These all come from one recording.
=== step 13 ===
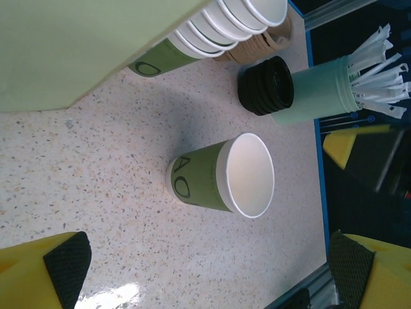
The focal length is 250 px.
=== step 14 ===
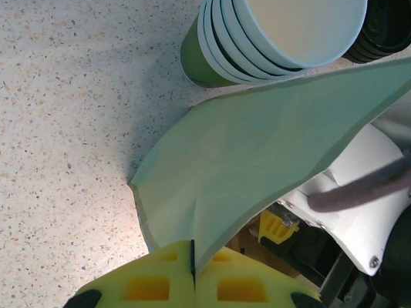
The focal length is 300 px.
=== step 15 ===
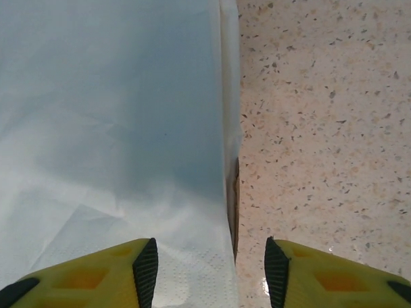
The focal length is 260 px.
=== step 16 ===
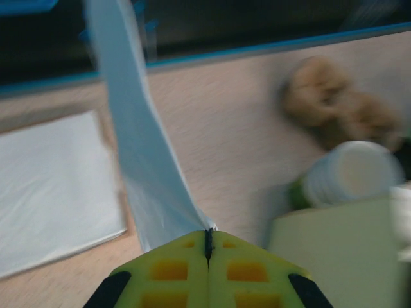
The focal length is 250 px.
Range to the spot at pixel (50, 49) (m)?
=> Approximately 0.433 m.
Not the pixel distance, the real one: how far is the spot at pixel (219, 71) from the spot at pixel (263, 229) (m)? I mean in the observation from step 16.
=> About 0.337 m.
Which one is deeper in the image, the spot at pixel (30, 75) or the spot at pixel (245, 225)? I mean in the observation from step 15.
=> That's the spot at pixel (245, 225).
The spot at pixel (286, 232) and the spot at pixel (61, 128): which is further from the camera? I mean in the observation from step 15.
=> The spot at pixel (286, 232) is further.
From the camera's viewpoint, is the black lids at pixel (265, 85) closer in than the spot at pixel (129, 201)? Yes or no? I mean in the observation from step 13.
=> No.
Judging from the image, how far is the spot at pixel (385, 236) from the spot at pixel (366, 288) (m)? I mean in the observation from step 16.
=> That's roughly 0.044 m.
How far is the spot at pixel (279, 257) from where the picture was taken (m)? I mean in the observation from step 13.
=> I'd estimate 0.491 m.
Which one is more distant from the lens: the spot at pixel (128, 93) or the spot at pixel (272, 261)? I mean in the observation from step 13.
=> That's the spot at pixel (272, 261).
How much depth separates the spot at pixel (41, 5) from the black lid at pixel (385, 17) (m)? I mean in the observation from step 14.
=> The black lid at pixel (385, 17) is farther by 0.090 m.
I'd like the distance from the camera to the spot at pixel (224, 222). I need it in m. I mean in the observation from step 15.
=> Depth: 0.105 m.
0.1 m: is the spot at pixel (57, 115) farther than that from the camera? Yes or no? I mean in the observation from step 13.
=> Yes.
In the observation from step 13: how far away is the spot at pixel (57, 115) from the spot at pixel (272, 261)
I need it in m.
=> About 0.432 m apart.
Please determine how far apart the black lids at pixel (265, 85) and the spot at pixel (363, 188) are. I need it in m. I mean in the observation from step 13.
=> That's roughly 0.476 m.
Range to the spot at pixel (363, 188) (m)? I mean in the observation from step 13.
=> About 0.676 m from the camera.
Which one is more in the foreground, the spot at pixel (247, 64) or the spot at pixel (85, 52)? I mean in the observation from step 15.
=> I'd say the spot at pixel (85, 52).
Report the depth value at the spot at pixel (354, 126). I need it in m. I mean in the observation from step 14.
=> Roughly 0.092 m.
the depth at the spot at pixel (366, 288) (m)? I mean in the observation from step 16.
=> 0.195 m from the camera.
